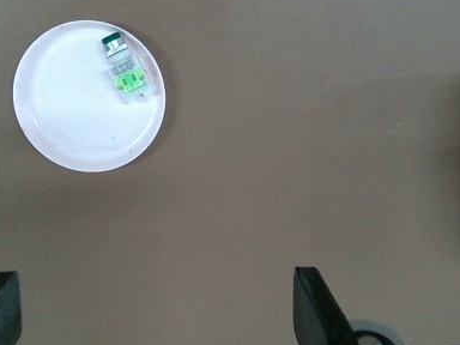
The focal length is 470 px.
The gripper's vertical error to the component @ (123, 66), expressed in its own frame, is 2.8 in up.
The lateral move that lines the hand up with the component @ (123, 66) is 2.6 in to the left.
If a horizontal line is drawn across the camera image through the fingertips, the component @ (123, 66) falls above it.
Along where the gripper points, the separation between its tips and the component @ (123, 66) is 15.2 in.
